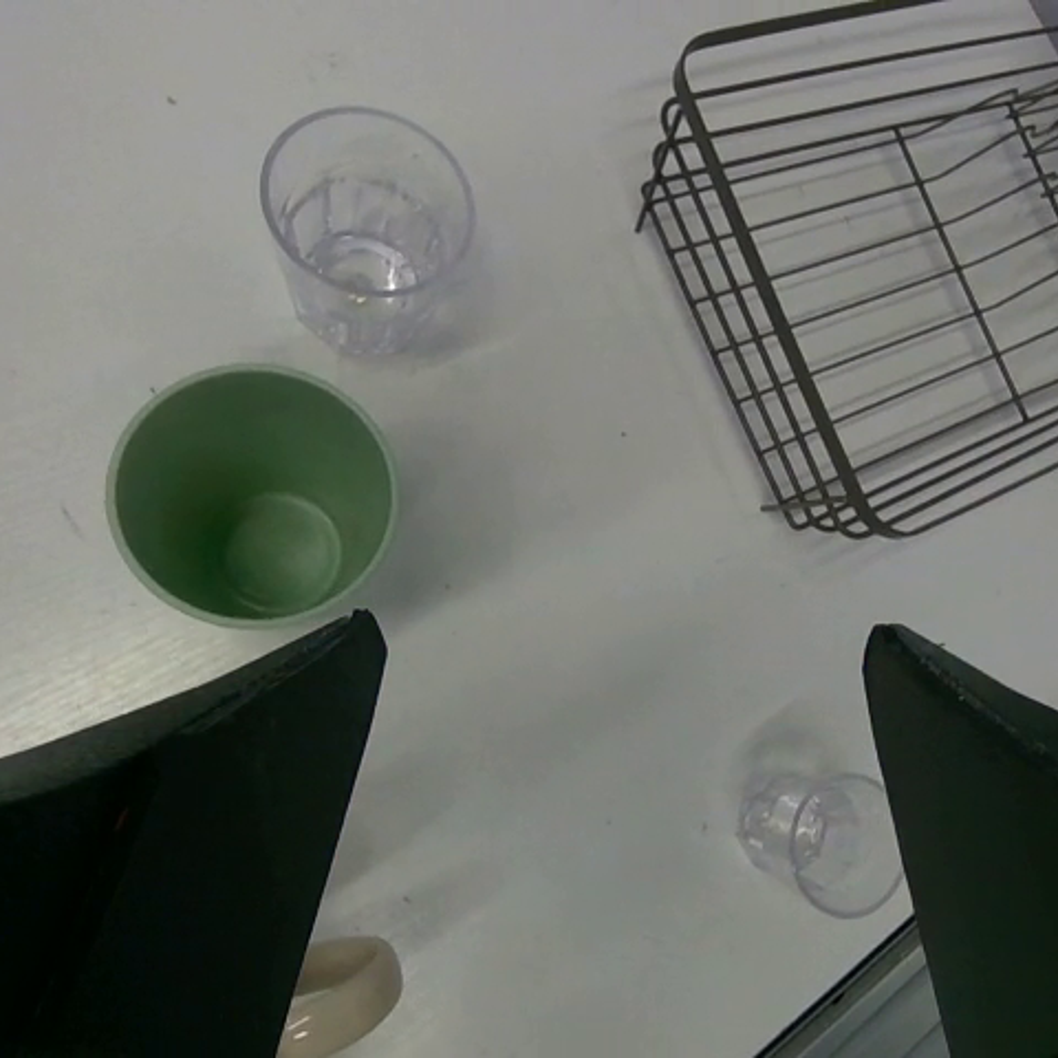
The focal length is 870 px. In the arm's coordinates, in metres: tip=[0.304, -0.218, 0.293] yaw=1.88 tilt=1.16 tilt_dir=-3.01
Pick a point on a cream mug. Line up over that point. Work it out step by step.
Cream mug: at (351, 979)
Going straight down, the gripper lands at: (423, 704)
Error right in the picture ≈ -0.029 m
Error up in the picture ≈ -0.094 m
Picture right, in the arm's axes = (cos(yaw), sin(yaw)) = (cos(1.88), sin(1.88)) = (-0.304, 0.953)
Picture up, in the arm's axes = (-sin(yaw), cos(yaw)) = (-0.953, -0.304)
Move = error right × picture right + error up × picture up = -0.029 × (-0.304, 0.953) + (-0.094) × (-0.953, -0.304) = (0.098, 0.001) m
Target = tip + move = (0.304, -0.218) + (0.098, 0.001) = (0.402, -0.217) m
Distance to move = √(0.098² + 0.001²) = 0.098 m
Already lined up (within 0.02 m)? 0.098 ≥ 0.02, so no
